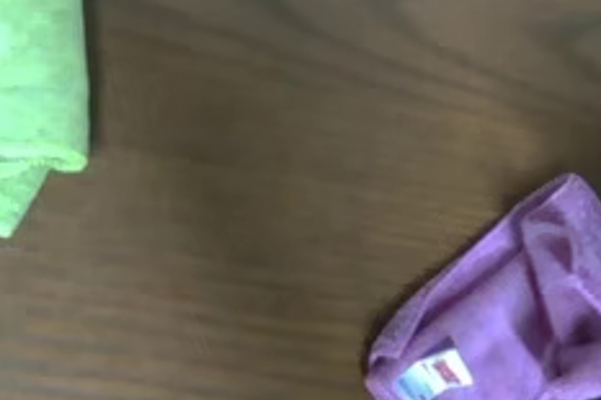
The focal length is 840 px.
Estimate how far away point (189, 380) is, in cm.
38.4
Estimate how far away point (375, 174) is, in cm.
44.2
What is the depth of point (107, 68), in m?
0.408
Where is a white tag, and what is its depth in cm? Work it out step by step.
Pixel: (439, 372)
Opposite edges: (400, 397), (464, 362)
Span in pixels = √((464 - 400)² + (397 - 362)²) = 73 px
Physical span ≈ 3.6 cm
Distance from the camera = focal length × physical span / span in pixels = 840 × 3.6 / 73 = 41.4 cm
